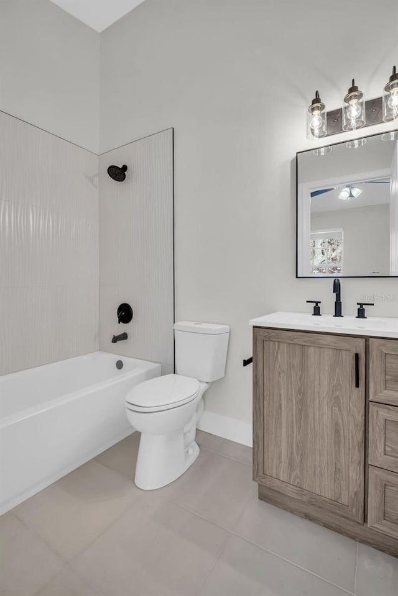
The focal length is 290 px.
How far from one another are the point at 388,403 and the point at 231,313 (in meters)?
1.05

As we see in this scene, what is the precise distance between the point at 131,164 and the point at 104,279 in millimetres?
1009

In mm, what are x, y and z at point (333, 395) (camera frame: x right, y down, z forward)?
(555, 403, 1204)

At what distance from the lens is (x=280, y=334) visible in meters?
1.31

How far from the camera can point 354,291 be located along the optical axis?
1.58 m

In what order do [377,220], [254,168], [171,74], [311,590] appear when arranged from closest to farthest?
1. [311,590]
2. [377,220]
3. [254,168]
4. [171,74]

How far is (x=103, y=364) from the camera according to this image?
2.49m

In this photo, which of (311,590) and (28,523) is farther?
(28,523)

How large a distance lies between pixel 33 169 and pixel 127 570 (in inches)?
96.0

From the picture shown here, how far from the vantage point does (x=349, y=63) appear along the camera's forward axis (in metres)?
1.56

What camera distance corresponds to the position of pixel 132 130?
2.42m

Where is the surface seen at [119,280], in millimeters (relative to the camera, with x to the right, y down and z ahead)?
(-695, -149, 2527)

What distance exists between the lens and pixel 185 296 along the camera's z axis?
2.17m

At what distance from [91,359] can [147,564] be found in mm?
1626

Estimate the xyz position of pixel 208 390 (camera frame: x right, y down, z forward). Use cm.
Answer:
(7, 67, 209)

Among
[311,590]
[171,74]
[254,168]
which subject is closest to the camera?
[311,590]

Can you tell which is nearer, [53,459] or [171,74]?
[53,459]

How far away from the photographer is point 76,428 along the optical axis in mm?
1639

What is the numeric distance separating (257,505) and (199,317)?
3.75 feet

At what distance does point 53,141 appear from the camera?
2270 mm

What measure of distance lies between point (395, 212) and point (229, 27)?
1.65 m

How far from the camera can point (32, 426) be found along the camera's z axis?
1.42m

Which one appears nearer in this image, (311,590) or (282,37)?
(311,590)
